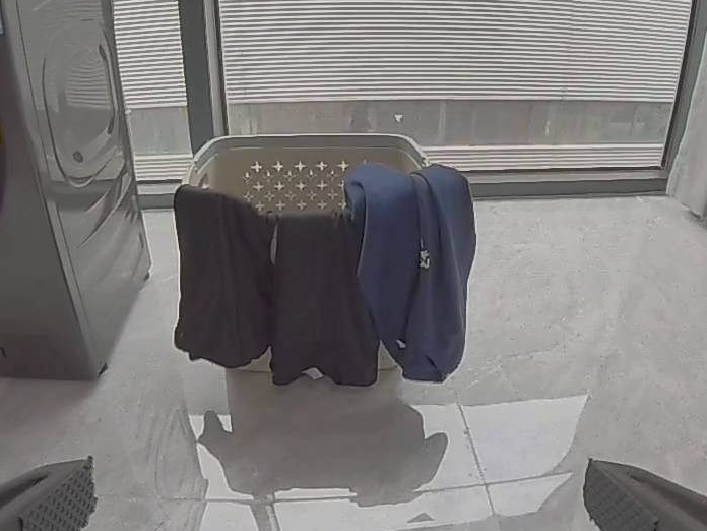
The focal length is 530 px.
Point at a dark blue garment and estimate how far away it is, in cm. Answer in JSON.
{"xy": [415, 220], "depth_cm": 71.3}
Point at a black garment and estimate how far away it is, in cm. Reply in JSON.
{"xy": [320, 323], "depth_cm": 77.1}
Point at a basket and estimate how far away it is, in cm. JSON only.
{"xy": [266, 171], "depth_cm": 97.8}
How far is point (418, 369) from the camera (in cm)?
75.9
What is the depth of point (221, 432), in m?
0.78
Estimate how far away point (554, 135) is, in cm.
155.2
